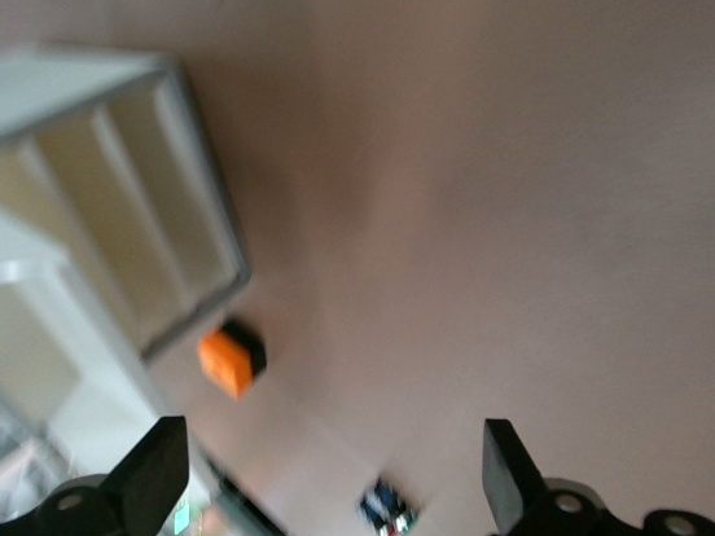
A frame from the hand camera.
Question: What's farther from the viewpoint: the surface at (x=302, y=82) or the surface at (x=530, y=110)? Use a full sentence.
Answer: Between the surface at (x=302, y=82) and the surface at (x=530, y=110), the more distant from the lens is the surface at (x=302, y=82).

Question: Hey, which is nearer the camera, the surface at (x=367, y=317) or the surface at (x=561, y=275)? Use a full sentence.
Answer: Looking at the surface at (x=367, y=317) and the surface at (x=561, y=275), what sits nearer the lens is the surface at (x=561, y=275).

Question: how far apart the surface at (x=367, y=317) and the surface at (x=99, y=180)
Use a full sentence.
Answer: Measured in 3D, the distance from the surface at (x=367, y=317) to the surface at (x=99, y=180) is 29.5 centimetres.

